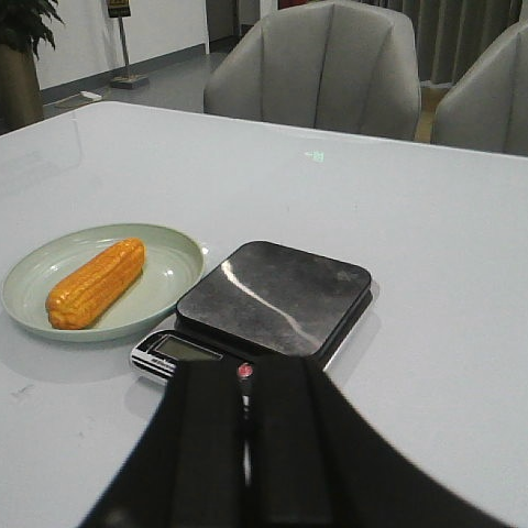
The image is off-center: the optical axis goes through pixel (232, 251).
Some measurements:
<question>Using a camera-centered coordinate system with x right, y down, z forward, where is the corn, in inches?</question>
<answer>(-5.4, 1.6, 19.0)</answer>
